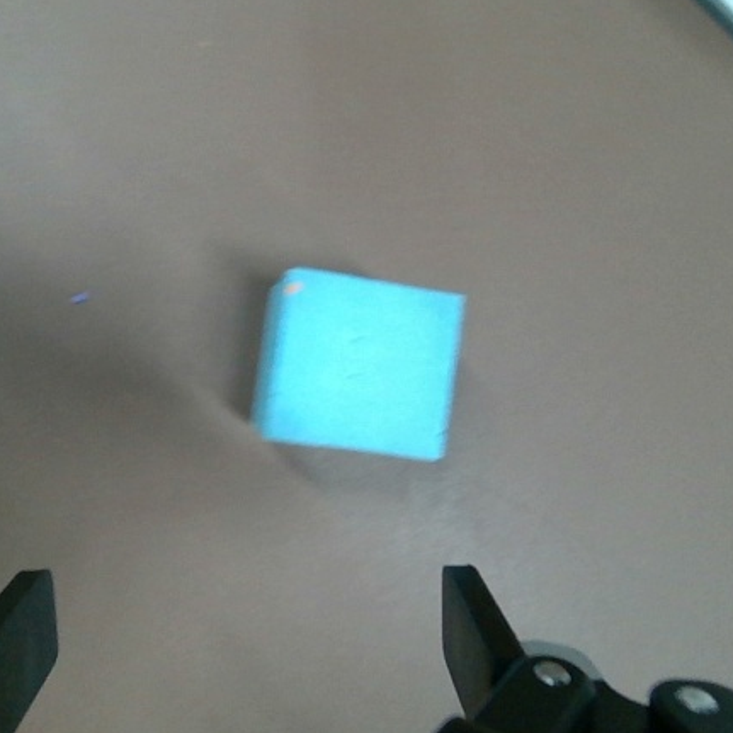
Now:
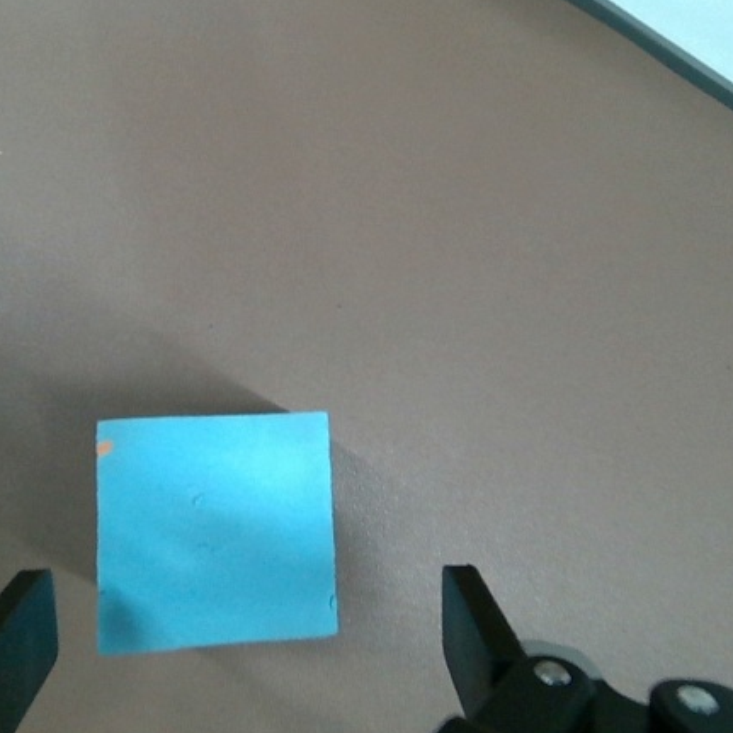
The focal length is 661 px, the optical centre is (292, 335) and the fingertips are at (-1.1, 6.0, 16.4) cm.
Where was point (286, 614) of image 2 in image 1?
[404, 438]
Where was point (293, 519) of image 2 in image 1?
[421, 370]
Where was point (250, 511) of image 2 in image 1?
[392, 357]
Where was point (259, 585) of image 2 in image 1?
[388, 413]
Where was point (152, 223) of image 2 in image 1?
[320, 128]
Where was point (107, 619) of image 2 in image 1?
[273, 414]
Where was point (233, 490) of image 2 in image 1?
[382, 340]
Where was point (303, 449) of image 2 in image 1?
[439, 321]
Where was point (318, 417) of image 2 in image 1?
[454, 299]
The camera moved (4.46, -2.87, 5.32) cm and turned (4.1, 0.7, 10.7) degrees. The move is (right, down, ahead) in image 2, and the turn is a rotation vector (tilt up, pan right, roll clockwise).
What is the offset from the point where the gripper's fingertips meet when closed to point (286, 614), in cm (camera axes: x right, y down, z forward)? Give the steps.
Match in image 1: (404, 438)
Lens distortion: small
With the camera's turn undone = (404, 438) rotated by (-4.1, -0.7, -10.7) degrees = (419, 464)
Shift in y = 464 - 614 = -150 px
Pixels from centre = 464 - 335 = 129 px
Depth = (focal length * move down - pixels from centre * move ahead) / shift = (661 * (-2.87) - 129 * 5.32) / (-150) = (-1897.07 - 686.28) / (-150) = -2583.35 / (-150) = 17.2 cm
Right of the camera = (x - centre x) * depth / focal length = (286 - 292) * 17.2 / 661 = -0.2 cm
Down from the camera = (y - centre y) * depth / focal length = (614 - 335) * 17.2 / 661 = 7.3 cm
Offset = (right, down, depth) - fingertips = (-0.2, 7.3, 17.2) - (-1.1, 6.0, 16.4) = (0.9, 1.3, 0.8) cm
If I closed now, would that point be between the fingertips? maybe
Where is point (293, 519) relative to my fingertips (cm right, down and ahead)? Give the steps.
Match in image 1: (421, 370)
Lens distortion: small
With the camera's turn undone = (421, 370) rotated by (-4.1, -0.7, -10.7) degrees = (422, 393)
Shift in x = 422 - 293 = 129 px
Pixels from centre = 422 - 292 = 130 px
Depth = (focal length * move right - pixels from centre * move ahead) / shift = (661 * 4.46 - 130 * 5.32) / 129 = (2948.06 - 691.6) / 129 = 2256.46 / 129 = 17.5 cm
Right of the camera = (x - centre x) * depth / focal length = (293 - 292) * 17.5 / 661 = 0.0 cm
Down from the camera = (y - centre y) * depth / focal length = (519 - 335) * 17.5 / 661 = 4.9 cm
Offset = (right, down, depth) - fingertips = (0.0, 4.9, 17.5) - (-1.1, 6.0, 16.4) = (1.1, -1.1, 1.1) cm
If I closed now, would that point be between the fingertips? maybe
